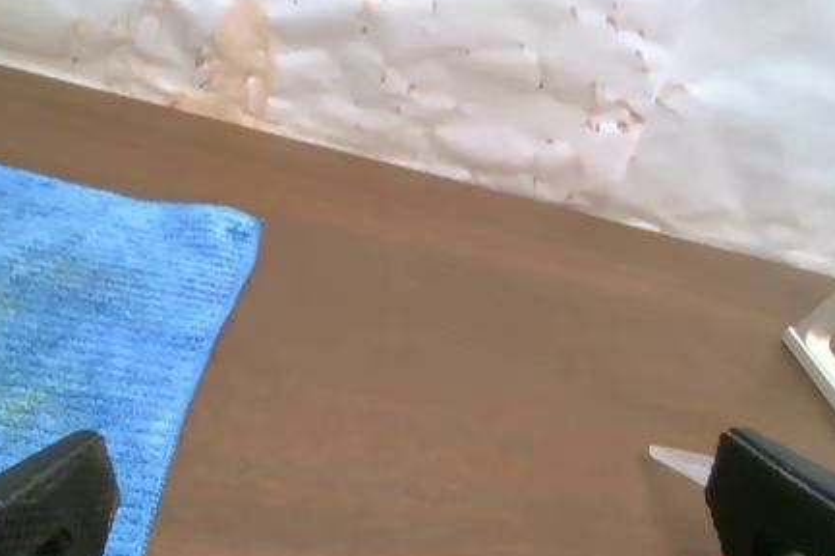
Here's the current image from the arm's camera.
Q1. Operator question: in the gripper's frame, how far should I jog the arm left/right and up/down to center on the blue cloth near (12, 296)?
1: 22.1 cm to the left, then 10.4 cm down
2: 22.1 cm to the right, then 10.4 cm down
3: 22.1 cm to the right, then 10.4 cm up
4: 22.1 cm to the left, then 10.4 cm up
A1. 1

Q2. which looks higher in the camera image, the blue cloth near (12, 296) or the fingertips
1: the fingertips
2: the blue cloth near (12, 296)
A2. 2

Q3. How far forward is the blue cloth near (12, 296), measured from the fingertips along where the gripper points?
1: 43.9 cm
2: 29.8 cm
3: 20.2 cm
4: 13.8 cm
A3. 3

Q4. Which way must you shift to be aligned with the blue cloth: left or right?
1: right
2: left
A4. 2

